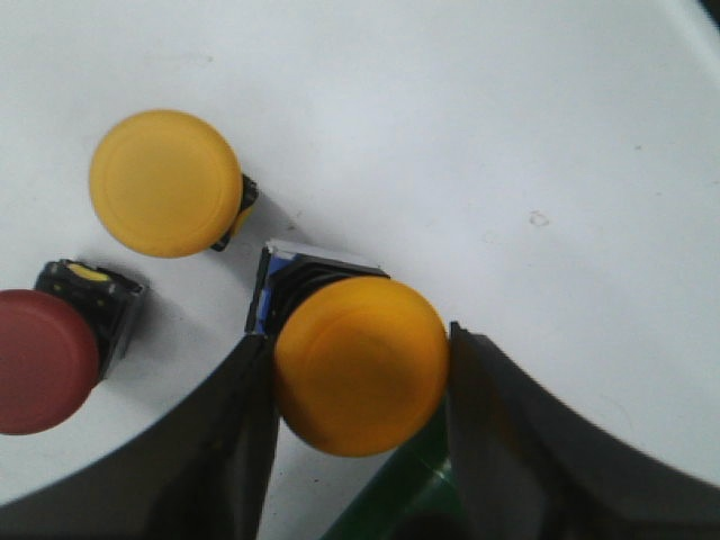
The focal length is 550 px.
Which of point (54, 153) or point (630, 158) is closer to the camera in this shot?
point (54, 153)

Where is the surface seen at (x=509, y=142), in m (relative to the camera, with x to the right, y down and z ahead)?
(0.064, -0.045, 0.240)

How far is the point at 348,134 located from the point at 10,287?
0.14 m

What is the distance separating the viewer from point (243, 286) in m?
0.23

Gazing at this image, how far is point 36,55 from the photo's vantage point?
0.675 ft

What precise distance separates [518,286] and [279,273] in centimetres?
12.3

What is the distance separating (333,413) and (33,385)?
8.4 cm

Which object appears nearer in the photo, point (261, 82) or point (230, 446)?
point (230, 446)

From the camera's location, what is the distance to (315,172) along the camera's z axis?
0.23 m

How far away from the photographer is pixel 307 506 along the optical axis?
23.3 centimetres

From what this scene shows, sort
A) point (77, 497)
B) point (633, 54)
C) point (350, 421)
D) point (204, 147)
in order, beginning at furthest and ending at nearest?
point (633, 54) → point (204, 147) → point (350, 421) → point (77, 497)

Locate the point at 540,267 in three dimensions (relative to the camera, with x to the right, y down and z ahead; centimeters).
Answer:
(8.0, 1.0, 24.7)

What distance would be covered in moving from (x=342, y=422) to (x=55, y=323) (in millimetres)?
81

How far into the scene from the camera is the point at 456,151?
23.6 cm

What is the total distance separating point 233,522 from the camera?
8.4cm

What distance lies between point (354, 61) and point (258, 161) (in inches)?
2.24

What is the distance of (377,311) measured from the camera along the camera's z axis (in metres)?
0.12

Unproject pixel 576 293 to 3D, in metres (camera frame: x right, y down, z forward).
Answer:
(0.098, 0.022, 0.251)

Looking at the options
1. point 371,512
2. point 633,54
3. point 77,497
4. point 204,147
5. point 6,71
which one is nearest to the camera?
point 77,497

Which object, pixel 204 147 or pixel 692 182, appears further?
pixel 692 182

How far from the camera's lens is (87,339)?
0.15 m

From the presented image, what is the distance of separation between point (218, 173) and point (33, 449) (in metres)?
0.15

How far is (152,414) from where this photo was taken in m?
0.22
